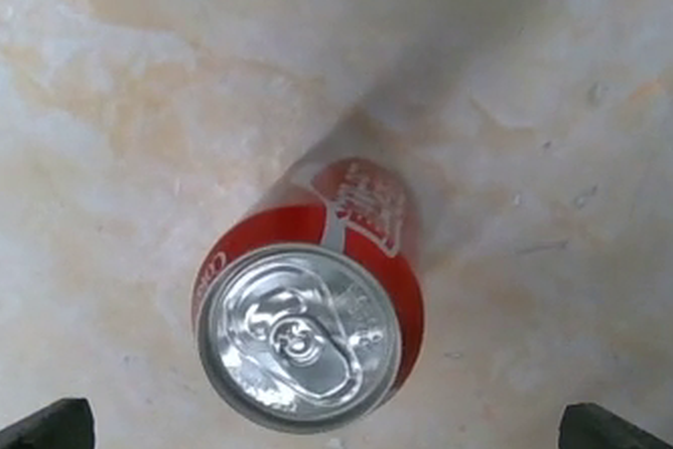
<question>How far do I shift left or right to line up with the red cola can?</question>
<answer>From here, 0.6 cm to the left.</answer>
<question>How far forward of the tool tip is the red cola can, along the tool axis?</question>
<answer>4.8 cm in the pointing direction.</answer>
